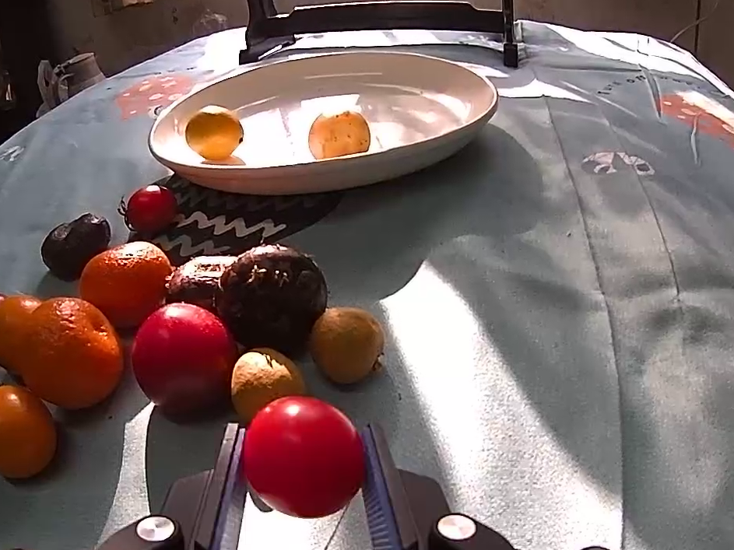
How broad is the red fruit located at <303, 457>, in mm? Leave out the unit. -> 30
